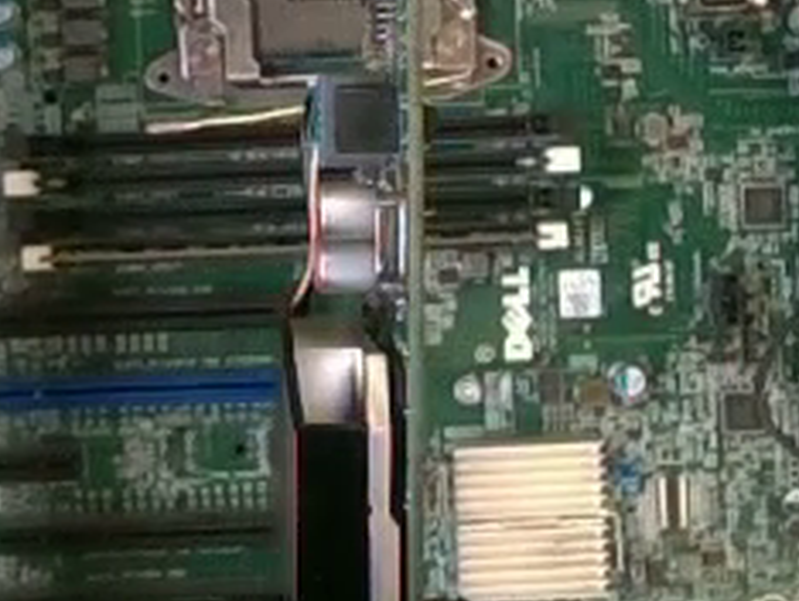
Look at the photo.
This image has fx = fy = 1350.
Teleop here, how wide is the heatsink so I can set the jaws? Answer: The width of the heatsink is 4.4 centimetres.
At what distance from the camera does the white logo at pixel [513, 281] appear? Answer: The camera sees the white logo at pixel [513, 281] at a depth of 38.1 centimetres.
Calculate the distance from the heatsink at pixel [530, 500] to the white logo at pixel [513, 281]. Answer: Straight-line distance, the heatsink at pixel [530, 500] to the white logo at pixel [513, 281]: 6.1 centimetres.
